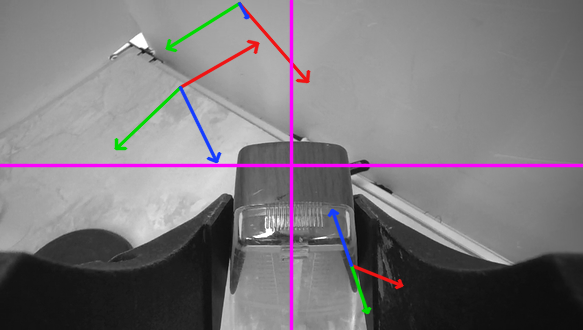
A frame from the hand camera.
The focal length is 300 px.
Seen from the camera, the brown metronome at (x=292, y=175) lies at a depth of 4.2 in.
